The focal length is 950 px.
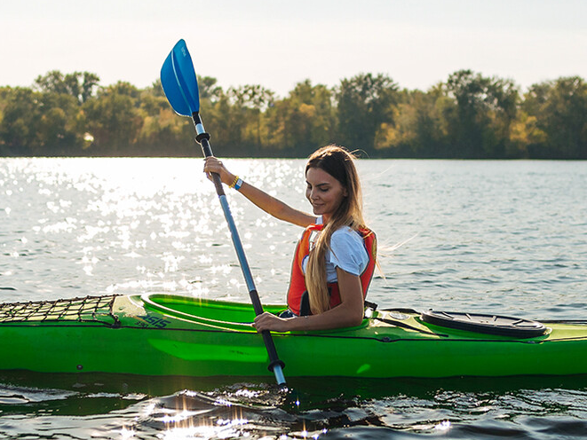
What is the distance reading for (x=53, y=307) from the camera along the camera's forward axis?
20.3 ft

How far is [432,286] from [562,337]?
4.86m

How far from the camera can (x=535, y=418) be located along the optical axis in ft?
17.4

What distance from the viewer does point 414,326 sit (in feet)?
19.7

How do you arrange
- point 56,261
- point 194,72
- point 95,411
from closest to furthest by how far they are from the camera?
point 95,411, point 194,72, point 56,261

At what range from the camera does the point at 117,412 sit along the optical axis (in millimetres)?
5229

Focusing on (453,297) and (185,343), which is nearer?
(185,343)

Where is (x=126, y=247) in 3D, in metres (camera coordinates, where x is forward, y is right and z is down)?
(15.25, -2.71, 0.44)

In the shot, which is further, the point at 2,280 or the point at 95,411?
the point at 2,280

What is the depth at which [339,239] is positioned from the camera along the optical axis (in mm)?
5047

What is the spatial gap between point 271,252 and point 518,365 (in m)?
8.63

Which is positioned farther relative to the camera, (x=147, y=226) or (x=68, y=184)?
(x=68, y=184)

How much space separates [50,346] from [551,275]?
7.58 metres

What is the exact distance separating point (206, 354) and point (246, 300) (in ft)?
14.6

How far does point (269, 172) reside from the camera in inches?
2263

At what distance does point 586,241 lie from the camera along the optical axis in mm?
16053

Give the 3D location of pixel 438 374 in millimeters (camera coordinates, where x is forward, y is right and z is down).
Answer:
(5889, 884, 949)

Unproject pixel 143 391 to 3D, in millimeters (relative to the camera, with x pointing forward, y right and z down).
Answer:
(5652, -899, 1022)

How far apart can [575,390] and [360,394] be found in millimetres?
1332

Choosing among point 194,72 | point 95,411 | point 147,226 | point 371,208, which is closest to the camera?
point 95,411

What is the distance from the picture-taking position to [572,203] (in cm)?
2662

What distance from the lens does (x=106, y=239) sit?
16.3 meters

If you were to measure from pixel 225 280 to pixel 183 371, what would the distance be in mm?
5727
